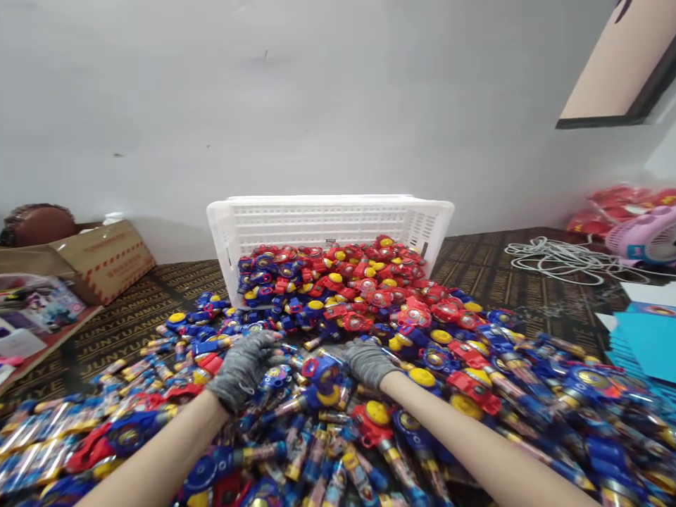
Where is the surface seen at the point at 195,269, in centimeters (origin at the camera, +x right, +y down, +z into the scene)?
(-69.7, 10.2, 98.5)

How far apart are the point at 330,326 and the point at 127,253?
0.934 meters

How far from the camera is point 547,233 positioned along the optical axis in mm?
1578

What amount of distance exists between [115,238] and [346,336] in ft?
3.322

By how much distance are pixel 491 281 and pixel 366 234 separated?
1.748ft

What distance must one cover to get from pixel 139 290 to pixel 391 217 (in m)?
1.053

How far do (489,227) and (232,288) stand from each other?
1.580 m

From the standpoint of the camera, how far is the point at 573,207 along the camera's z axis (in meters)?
1.424

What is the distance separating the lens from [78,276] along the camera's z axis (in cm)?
60.6

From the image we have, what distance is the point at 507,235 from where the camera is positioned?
1.490 meters

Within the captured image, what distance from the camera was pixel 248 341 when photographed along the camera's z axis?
303mm

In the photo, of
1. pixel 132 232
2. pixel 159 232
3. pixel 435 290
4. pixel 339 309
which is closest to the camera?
pixel 339 309

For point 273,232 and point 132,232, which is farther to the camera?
point 132,232

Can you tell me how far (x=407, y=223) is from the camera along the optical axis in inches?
30.61

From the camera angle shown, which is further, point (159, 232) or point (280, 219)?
point (159, 232)

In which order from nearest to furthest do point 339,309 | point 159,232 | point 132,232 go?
point 339,309 → point 132,232 → point 159,232

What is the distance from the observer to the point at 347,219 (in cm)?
75.2

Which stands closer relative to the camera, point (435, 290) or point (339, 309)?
point (339, 309)

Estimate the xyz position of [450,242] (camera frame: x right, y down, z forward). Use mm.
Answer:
(627, -87, 1383)

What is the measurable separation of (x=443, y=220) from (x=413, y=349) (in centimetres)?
42.3

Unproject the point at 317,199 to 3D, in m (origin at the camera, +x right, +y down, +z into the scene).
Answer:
(-0.061, -0.196, 0.609)

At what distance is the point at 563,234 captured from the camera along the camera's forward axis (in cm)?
152.0

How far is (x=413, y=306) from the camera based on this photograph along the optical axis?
559mm
